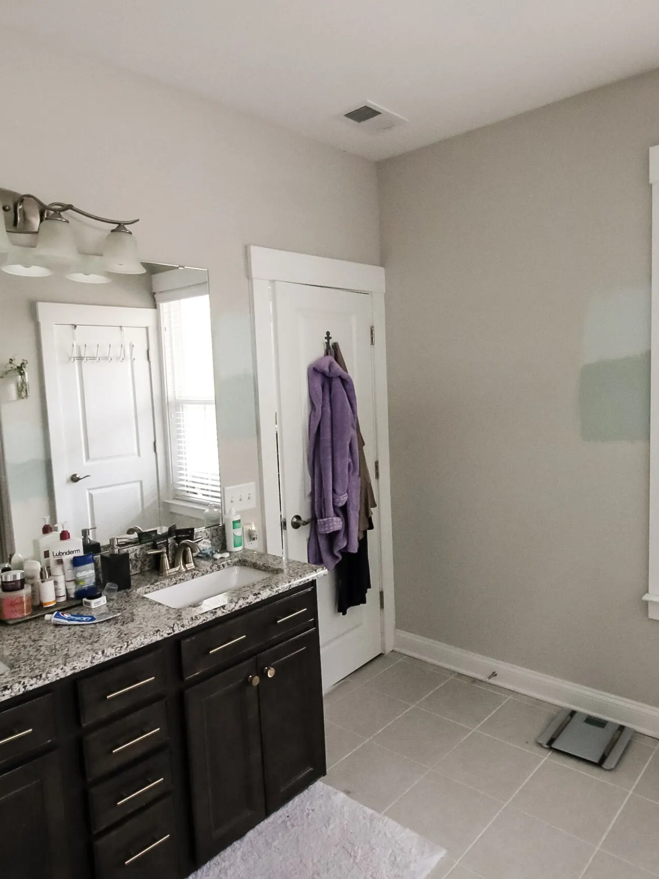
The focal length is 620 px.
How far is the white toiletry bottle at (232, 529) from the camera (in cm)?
265.2
